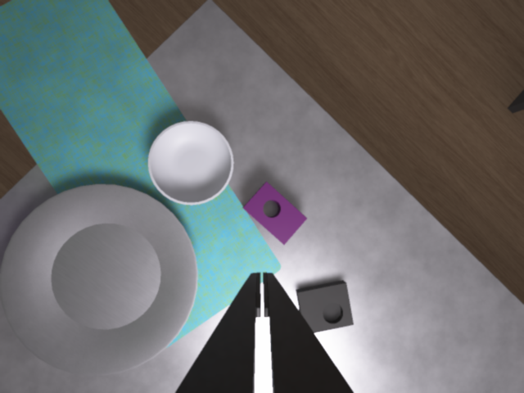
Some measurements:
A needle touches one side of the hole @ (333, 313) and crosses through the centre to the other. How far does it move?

3 cm.

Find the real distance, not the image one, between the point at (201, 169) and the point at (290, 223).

15 cm.

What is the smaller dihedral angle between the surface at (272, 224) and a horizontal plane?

0 degrees.

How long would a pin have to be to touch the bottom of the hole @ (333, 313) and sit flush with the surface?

1 cm.

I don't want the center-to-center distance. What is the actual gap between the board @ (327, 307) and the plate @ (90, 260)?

14 cm.

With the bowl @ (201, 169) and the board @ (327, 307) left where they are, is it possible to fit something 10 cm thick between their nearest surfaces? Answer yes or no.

Yes.

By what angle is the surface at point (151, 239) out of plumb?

75 degrees.

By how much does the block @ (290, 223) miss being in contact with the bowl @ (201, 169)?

4 cm.

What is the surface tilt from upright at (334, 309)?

90 degrees.

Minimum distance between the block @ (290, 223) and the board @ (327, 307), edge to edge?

7 cm.

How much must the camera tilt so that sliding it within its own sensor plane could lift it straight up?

85 degrees.

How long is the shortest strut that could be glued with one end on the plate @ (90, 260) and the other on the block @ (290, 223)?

8 cm.

